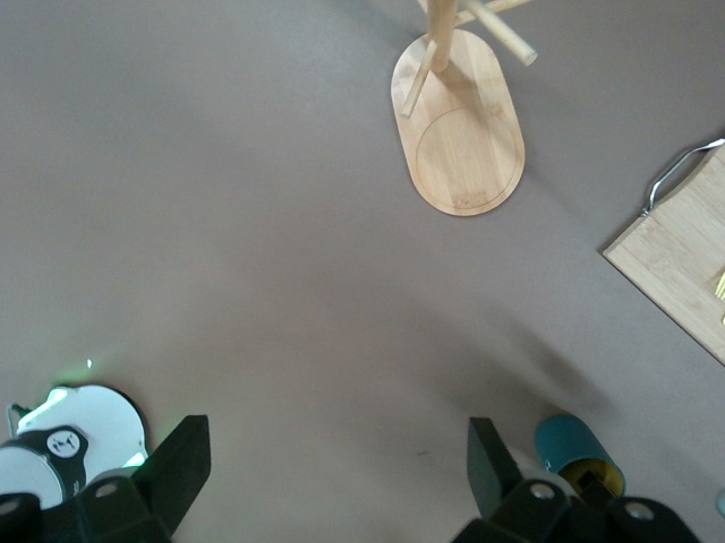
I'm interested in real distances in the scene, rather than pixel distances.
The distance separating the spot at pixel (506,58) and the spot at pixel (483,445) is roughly 20 inches.
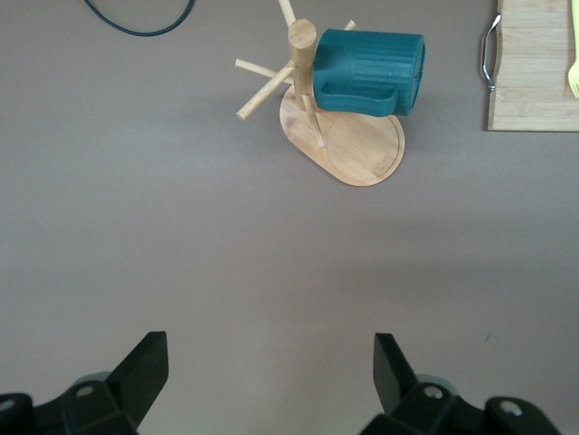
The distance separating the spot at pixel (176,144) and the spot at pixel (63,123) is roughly 8 inches.
